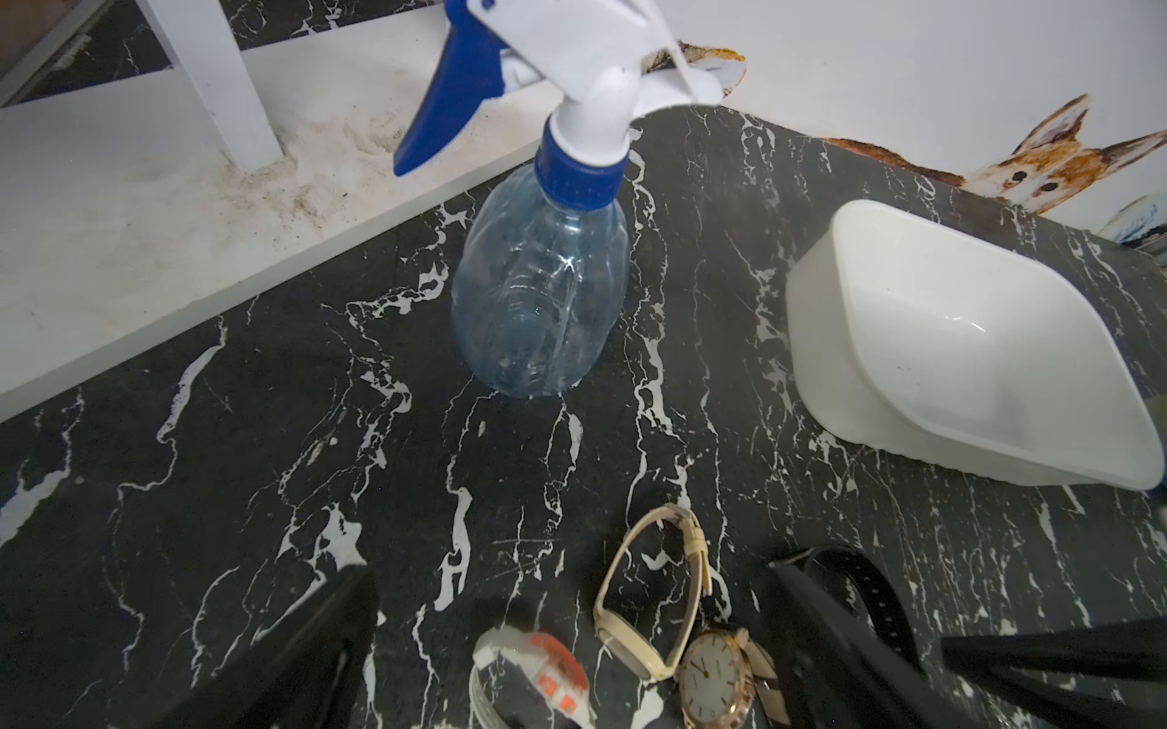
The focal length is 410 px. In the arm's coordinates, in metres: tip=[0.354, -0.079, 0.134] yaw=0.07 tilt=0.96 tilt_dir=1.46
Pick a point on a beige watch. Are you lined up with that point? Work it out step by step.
Beige watch: at (727, 666)
Spot straight below the gripper: (508, 579)
Gap right in the picture ≈ 0.096 m
Gap up in the picture ≈ -0.033 m
Picture right, in the arm's axes = (cos(yaw), sin(yaw)) = (cos(0.07), sin(0.07)) = (0.998, 0.070)
Picture up, in the arm's axes = (-sin(yaw), cos(yaw)) = (-0.070, 0.998)
Move = gap right * picture right + gap up * picture up = 0.096 * (0.998, 0.070) + (-0.033) * (-0.070, 0.998) = (0.098, -0.026) m
Target = tip + move = (0.354, -0.079) + (0.098, -0.026) = (0.452, -0.105) m
Length of the move = sqrt(0.098^2 + (-0.026)^2) = 0.101 m
Lined up (within 0.02 m)? 0.101 >= 0.02, so no
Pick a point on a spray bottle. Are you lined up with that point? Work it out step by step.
Spray bottle: at (541, 279)
Spot straight below the gripper: (508, 579)
Gap right in the picture ≈ -0.006 m (measured parallel to the ground, though from here the point appears right of the landing spot)
Gap up in the picture ≈ 0.097 m
Picture right, in the arm's axes = (cos(yaw), sin(yaw)) = (cos(0.07), sin(0.07)) = (0.998, 0.070)
Picture up, in the arm's axes = (-sin(yaw), cos(yaw)) = (-0.070, 0.998)
Move = gap right * picture right + gap up * picture up = -0.006 * (0.998, 0.070) + 0.097 * (-0.070, 0.998) = (-0.013, 0.096) m
Target = tip + move = (0.354, -0.079) + (-0.013, 0.096) = (0.341, 0.017) m
Length of the move = sqrt((-0.013)^2 + 0.096^2) = 0.097 m
Lined up (within 0.02 m)? 0.097 >= 0.02, so no
